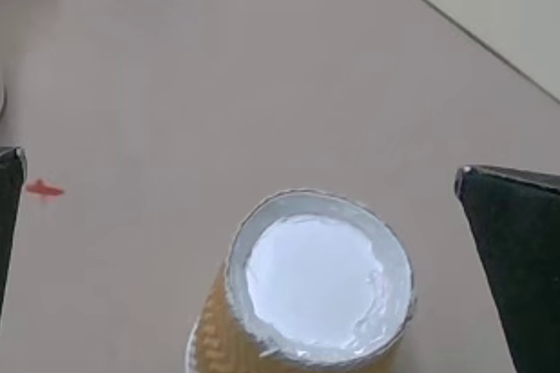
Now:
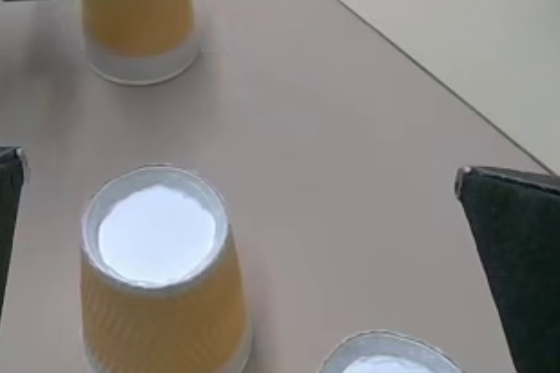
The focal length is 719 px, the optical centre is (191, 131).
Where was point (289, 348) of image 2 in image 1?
[215, 228]
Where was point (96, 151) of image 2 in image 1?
[6, 41]
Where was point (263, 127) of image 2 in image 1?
[184, 9]
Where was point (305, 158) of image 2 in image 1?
[228, 38]
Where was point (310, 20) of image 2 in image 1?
out of view
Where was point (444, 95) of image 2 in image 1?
out of view
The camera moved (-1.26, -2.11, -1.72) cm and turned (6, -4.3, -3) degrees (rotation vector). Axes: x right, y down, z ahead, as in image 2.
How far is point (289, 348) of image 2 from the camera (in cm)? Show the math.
Match in image 1: (215, 228)
Lens distortion: small
Corrected for the turn = (215, 228) rotated by (-6, 4.3, 3) degrees = (263, 309)
Disparity in y = 309 - 348 = -39 px
Pixels from centre = 309 - 131 = 178 px
Depth = (focal length * move down - pixels from centre * move ahead) / disparity = (719 * (-2.11) - 178 * (-1.72)) / (-39) = (-1517.09 - (-306.16)) / (-39) = -1210.93 / (-39) = 31.0 cm
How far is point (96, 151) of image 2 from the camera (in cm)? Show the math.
Match in image 1: (6, 41)
Lens distortion: small
Corrected for the turn = (6, 41) rotated by (-6, 4.3, 3) degrees = (67, 110)
Disparity in y = 110 - 151 = -41 px
Pixels from centre = 110 - 131 = -21 px
Depth = (focal length * move down - pixels from centre * move ahead) / disparity = (719 * (-2.11) - (-21) * (-1.72)) / (-41) = (-1517.09 - 36.12) / (-41) = -1553.21 / (-41) = 37.9 cm
